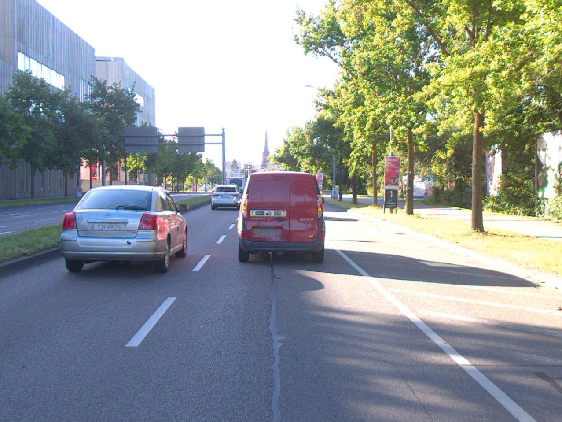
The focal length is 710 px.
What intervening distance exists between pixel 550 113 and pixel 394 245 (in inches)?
619

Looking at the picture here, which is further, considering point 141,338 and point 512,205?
point 512,205

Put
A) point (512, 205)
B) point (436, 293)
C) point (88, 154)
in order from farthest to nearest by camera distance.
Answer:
point (88, 154) → point (512, 205) → point (436, 293)

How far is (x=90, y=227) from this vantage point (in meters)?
10.9

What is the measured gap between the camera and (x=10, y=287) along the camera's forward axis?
1031cm

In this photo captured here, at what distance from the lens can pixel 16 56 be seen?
247 ft

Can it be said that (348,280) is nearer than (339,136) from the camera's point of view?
Yes

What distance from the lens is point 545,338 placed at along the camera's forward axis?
24.0 feet

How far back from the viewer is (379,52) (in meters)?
26.6

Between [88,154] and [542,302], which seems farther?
[88,154]

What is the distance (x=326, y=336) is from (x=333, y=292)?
9.78ft

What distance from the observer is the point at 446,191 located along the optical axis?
5200cm

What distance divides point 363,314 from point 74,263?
15.8 ft

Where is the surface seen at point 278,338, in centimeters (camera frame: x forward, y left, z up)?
(718, 3, -122)

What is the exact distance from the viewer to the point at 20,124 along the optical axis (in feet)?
165

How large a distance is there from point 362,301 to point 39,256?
6837 mm

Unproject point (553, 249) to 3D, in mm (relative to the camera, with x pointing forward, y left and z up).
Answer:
(16002, -6156, -834)

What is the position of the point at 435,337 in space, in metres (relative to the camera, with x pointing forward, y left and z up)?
(7.35, -1.59, -1.24)

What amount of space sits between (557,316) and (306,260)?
668cm

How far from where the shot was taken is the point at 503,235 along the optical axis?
20482mm

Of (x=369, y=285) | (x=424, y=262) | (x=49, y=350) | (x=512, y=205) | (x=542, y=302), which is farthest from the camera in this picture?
(x=512, y=205)

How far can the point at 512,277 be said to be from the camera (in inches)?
491

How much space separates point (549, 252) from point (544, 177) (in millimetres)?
18717
